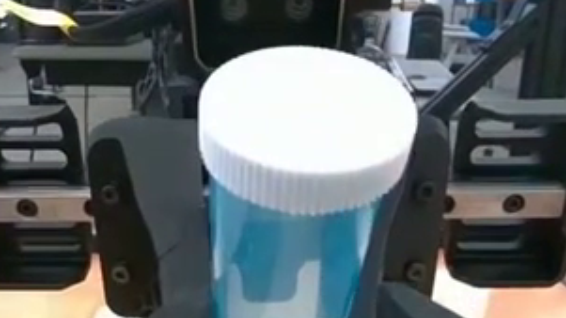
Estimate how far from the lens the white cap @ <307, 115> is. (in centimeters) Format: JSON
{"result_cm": 7.4}
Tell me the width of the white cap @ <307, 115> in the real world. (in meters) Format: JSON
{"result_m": 0.026}
